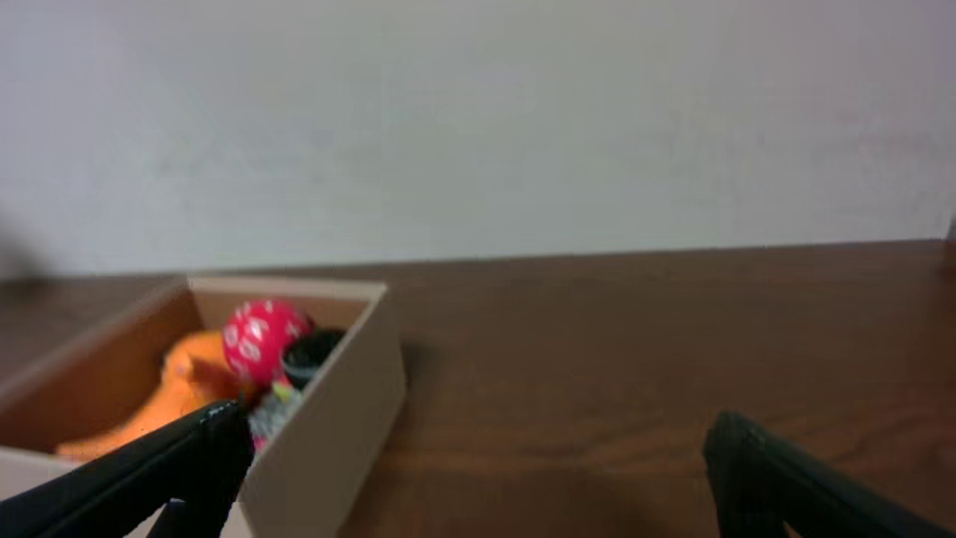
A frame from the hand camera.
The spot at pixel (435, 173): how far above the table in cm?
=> Its height is 11.5 centimeters.
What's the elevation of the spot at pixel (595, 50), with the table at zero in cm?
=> It's 24.3 centimeters up.
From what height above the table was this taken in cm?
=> It's 26.4 centimeters up.
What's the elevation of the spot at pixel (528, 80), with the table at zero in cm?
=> It's 21.6 centimeters up.
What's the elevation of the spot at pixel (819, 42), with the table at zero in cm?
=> It's 23.6 centimeters up.
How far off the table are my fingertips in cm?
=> I'd estimate 19.2 centimeters.
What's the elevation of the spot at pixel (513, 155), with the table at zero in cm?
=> It's 13.2 centimeters up.
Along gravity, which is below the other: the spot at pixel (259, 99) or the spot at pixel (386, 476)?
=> It's the spot at pixel (386, 476).
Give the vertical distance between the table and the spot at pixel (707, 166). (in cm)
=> Its height is 10.7 centimeters.
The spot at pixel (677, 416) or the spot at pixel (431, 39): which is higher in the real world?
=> The spot at pixel (431, 39) is higher.
